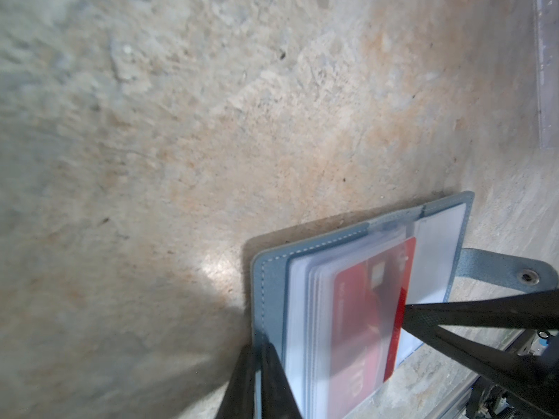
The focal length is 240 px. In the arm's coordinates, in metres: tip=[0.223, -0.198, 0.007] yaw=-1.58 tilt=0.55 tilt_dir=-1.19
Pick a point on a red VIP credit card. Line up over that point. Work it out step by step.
Red VIP credit card: at (366, 314)
Going straight down, the gripper lands at: (250, 352)
Gap right in the image ≈ 0.055 m
Gap up in the image ≈ 0.006 m
Image right, in the arm's axes = (cos(yaw), sin(yaw)) = (cos(-1.58), sin(-1.58)) = (-0.009, -1.000)
Image up, in the arm's axes = (-sin(yaw), cos(yaw)) = (1.000, -0.009)
Move = gap right * image right + gap up * image up = 0.055 * (-0.009, -1.000) + 0.006 * (1.000, -0.009) = (0.006, -0.055) m
New position = tip + move = (0.223, -0.198) + (0.006, -0.055) = (0.229, -0.253) m
Length of the move = sqrt(0.006^2 + (-0.055)^2) = 0.055 m
Already lined up (within 0.02 m)? 0.055 >= 0.02, so no
